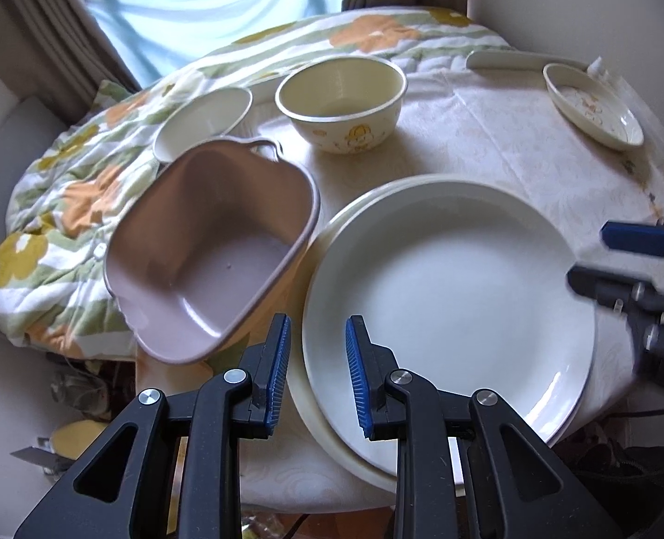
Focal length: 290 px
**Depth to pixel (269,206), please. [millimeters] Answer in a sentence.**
Looking through the camera, pixel (269,206) is about 218 millimeters away.

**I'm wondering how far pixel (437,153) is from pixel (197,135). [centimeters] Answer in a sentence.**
The distance separating pixel (197,135) and pixel (437,153) is roughly 26.8 centimeters.

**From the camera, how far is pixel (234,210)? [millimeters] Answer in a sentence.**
Measured from the camera, pixel (234,210) is 243 millimeters away.

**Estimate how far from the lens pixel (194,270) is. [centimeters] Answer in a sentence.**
From where the picture was taken, pixel (194,270) is about 22.9 centimeters away.

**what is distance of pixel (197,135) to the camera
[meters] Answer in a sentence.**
Relative to the camera, pixel (197,135) sits at a depth of 0.282 meters.

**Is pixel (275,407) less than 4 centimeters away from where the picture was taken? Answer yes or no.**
No

